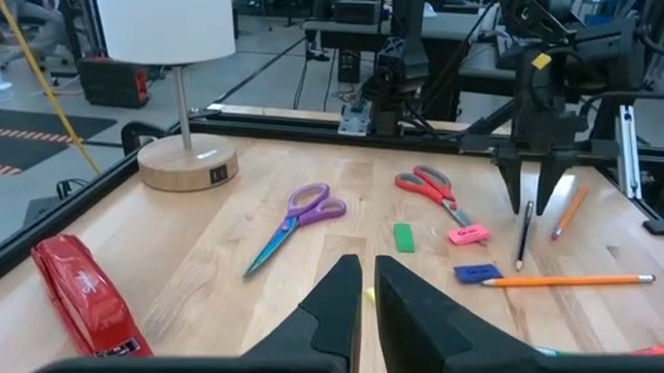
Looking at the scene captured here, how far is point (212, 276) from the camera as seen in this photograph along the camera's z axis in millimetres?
403

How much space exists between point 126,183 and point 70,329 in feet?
0.968

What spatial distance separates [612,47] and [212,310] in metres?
0.481

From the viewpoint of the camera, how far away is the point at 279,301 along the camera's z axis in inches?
14.78

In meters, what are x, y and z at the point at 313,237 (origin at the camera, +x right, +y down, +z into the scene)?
(-0.021, 0.059, 0.470)

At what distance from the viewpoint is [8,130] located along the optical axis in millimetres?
3031

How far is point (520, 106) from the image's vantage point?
48.3 cm

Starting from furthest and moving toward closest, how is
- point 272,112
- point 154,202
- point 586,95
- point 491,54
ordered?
point 491,54, point 272,112, point 154,202, point 586,95

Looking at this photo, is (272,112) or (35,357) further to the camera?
(272,112)

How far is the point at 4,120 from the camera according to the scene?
3209 millimetres

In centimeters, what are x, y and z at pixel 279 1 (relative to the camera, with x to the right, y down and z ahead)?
(-62.2, -219.0, 493.6)

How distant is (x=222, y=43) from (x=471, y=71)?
2.346 feet

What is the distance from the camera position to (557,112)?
45.7cm

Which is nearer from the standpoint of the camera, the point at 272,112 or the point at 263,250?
the point at 263,250

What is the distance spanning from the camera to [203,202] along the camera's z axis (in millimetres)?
532

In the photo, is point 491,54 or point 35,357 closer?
point 35,357

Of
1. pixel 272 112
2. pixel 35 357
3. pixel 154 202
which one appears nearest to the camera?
pixel 35 357

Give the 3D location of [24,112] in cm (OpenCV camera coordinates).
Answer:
(-254.1, -60.9, 337.2)

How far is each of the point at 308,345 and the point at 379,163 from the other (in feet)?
2.018

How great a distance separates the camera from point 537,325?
359 mm

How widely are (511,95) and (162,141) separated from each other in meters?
0.838

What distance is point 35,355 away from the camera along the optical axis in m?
0.311

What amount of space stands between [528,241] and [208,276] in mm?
364
